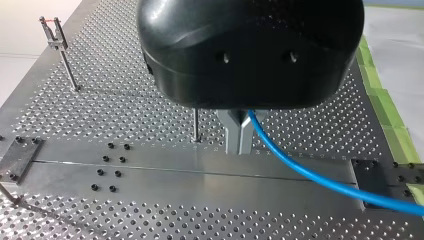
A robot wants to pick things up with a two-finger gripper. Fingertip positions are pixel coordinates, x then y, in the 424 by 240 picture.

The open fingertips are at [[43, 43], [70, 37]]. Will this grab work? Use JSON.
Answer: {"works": true}

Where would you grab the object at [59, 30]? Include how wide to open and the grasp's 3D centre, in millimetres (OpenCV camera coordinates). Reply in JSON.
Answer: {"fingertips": [[40, 39], [69, 33]], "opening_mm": 52, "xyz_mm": [-308, -175, 591]}

